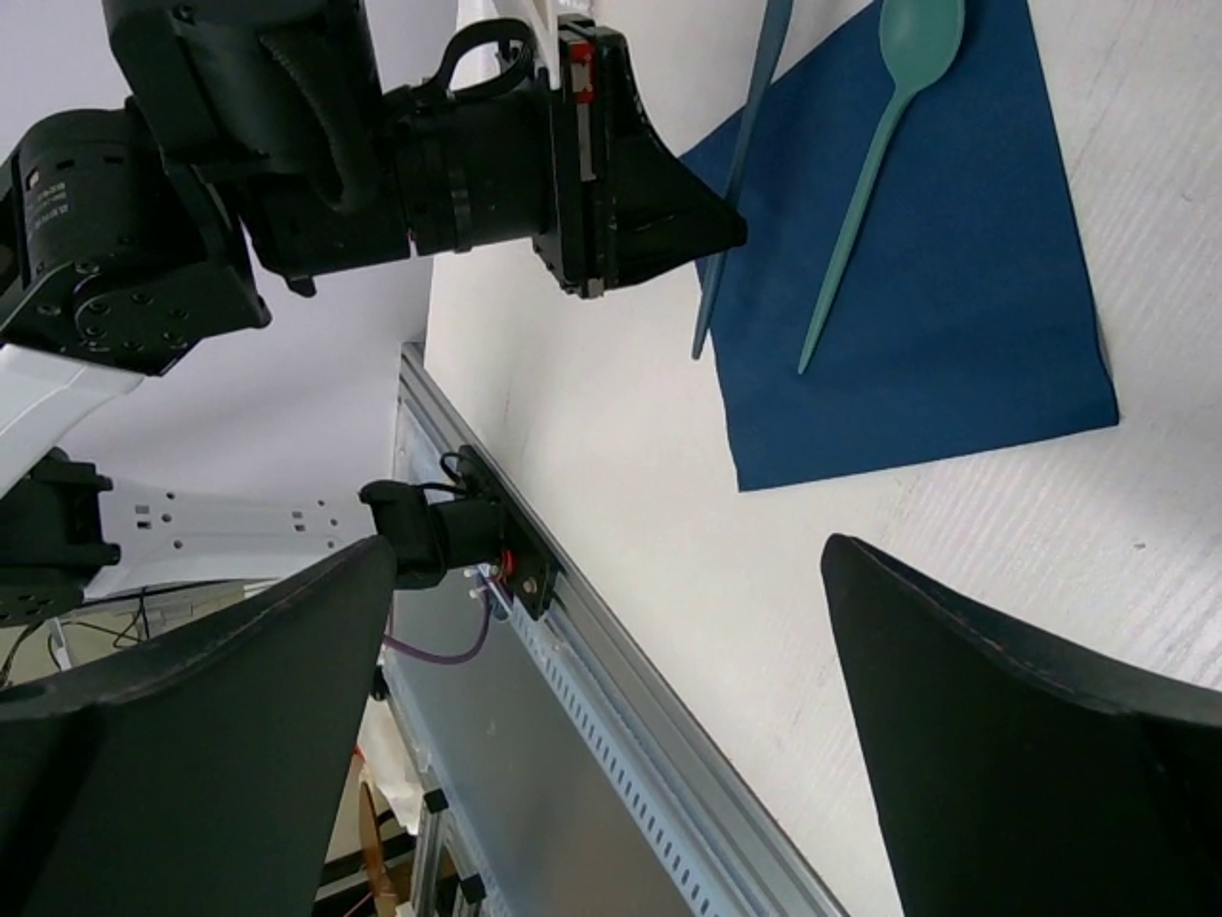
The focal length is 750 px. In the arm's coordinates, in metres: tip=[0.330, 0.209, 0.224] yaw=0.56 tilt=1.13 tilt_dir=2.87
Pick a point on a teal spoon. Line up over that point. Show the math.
Teal spoon: pixel (919, 29)
Where the gripper would land: (1096, 464)
Error right in the picture ≈ -0.071 m
Error up in the picture ≈ 0.167 m
Picture right, in the arm's axes = (cos(yaw), sin(yaw)) = (cos(0.56), sin(0.56)) = (0.847, 0.531)
Picture up, in the arm's axes = (-sin(yaw), cos(yaw)) = (-0.531, 0.847)
Move = error right · picture right + error up · picture up = -0.071 · (0.847, 0.531) + 0.167 · (-0.531, 0.847) = (-0.149, 0.104) m
Goal = tip + move = (0.330, 0.209) + (-0.149, 0.104) = (0.181, 0.313) m
Length of the move = √((-0.149)² + 0.104²) = 0.182 m
Lined up before the move (within 0.02 m)? 0.182 ≥ 0.02, so no
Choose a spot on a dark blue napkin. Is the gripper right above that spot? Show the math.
Dark blue napkin: pixel (961, 348)
Where the gripper would land: (1096, 464)
Error right in the picture ≈ -0.054 m
Error up in the picture ≈ 0.042 m
Picture right, in the arm's axes = (cos(yaw), sin(yaw)) = (cos(0.56), sin(0.56)) = (0.847, 0.531)
Picture up, in the arm's axes = (-sin(yaw), cos(yaw)) = (-0.531, 0.847)
Move = error right · picture right + error up · picture up = -0.054 · (0.847, 0.531) + 0.042 · (-0.531, 0.847) = (-0.068, 0.007) m
Goal = tip + move = (0.330, 0.209) + (-0.068, 0.007) = (0.262, 0.216) m
Length of the move = √((-0.068)² + 0.007²) = 0.068 m
Lined up (within 0.02 m)? 0.068 ≥ 0.02, so no
